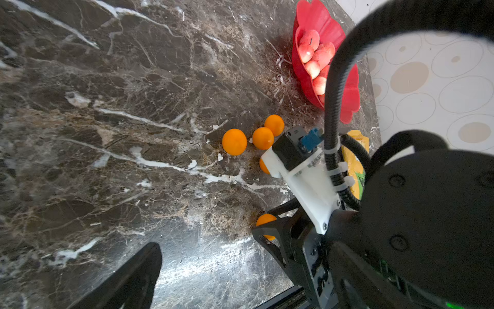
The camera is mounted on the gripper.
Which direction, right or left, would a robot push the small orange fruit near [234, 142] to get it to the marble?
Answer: left
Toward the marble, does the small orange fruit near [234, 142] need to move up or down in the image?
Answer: up
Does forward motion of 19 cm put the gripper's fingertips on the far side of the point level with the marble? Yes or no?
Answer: yes
